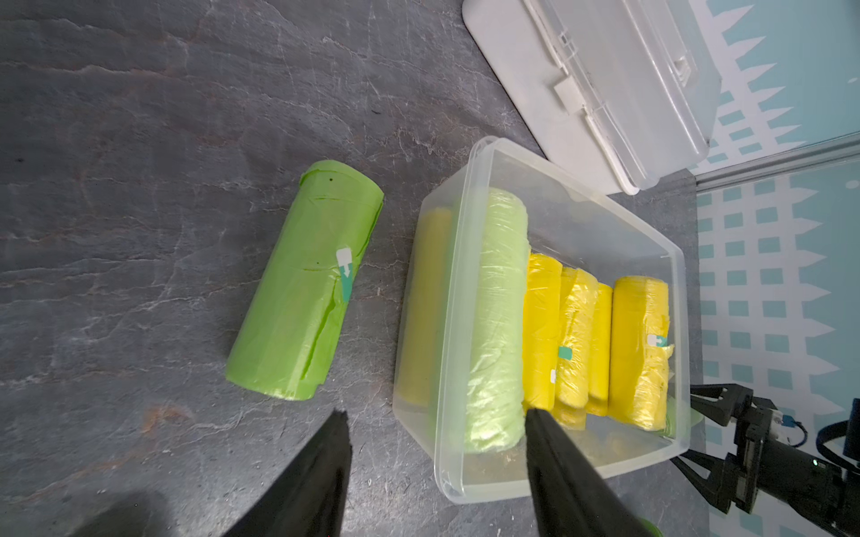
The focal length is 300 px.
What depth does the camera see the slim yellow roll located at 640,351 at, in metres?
0.296 m

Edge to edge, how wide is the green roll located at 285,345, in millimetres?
47 mm

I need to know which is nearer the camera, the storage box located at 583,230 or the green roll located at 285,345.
the green roll

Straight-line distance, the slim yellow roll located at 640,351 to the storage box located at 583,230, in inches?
4.9 in

